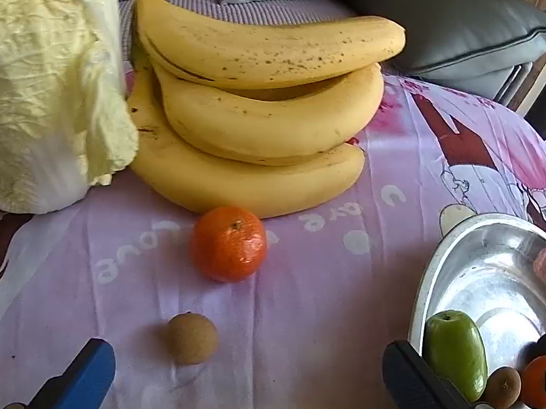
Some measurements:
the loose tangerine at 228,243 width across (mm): 41
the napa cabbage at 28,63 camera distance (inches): 3.5
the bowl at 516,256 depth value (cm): 19.6
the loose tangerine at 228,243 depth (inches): 6.3
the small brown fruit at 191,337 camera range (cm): 14.5
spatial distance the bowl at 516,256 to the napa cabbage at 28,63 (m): 0.323
